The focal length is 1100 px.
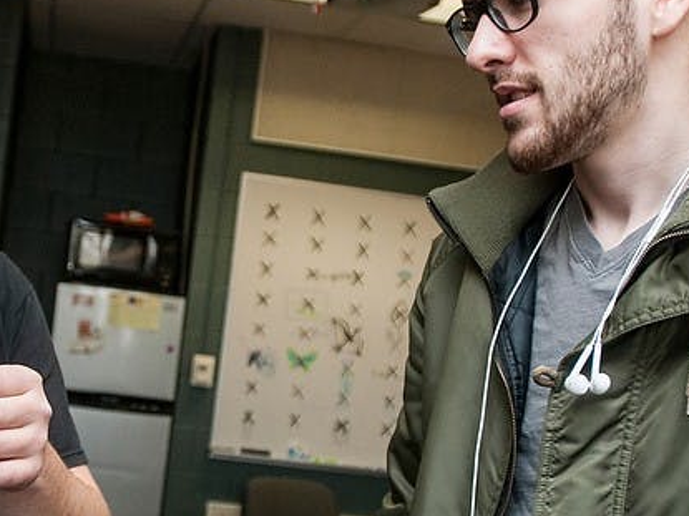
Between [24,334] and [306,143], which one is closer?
[24,334]

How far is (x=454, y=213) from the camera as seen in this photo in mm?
1282

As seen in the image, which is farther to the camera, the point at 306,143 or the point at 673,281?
the point at 306,143

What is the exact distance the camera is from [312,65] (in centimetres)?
543

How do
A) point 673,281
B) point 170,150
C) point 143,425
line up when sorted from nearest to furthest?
point 673,281 → point 143,425 → point 170,150

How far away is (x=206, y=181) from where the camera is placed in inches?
208

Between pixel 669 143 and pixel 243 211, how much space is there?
421 centimetres

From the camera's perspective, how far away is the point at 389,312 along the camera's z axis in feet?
18.0

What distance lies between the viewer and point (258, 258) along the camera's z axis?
5.31 meters

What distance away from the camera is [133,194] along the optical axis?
20.1 ft

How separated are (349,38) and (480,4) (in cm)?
434

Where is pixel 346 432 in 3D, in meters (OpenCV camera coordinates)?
(0.01, 0.84, 5.36)

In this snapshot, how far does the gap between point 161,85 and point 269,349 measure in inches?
71.2

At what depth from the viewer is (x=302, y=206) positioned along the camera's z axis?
5.36 meters

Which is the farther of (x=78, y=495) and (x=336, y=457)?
(x=336, y=457)

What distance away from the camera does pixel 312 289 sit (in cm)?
537

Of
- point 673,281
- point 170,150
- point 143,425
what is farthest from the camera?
point 170,150

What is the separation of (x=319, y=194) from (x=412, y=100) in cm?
65

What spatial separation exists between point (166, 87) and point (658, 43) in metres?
5.28

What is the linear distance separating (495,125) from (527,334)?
4.59 meters

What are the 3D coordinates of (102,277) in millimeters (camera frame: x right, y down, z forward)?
(-1154, 89, 5174)

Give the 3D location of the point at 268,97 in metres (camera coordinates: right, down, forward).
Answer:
(-0.37, -0.77, 5.36)

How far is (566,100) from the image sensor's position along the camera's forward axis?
3.67 ft
